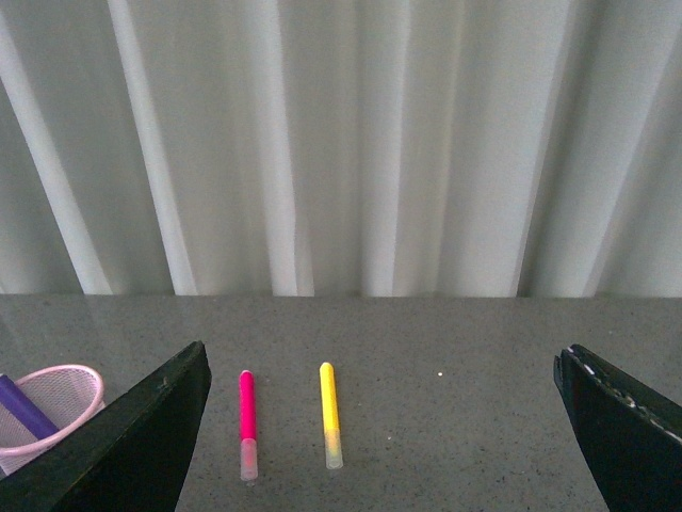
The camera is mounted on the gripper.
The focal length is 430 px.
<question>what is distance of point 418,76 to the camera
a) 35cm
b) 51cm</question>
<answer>b) 51cm</answer>
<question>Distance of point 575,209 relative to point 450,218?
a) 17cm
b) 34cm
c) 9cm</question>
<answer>a) 17cm</answer>
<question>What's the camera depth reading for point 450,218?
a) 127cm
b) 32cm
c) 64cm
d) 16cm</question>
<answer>c) 64cm</answer>
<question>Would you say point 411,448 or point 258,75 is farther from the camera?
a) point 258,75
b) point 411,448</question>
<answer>a) point 258,75</answer>
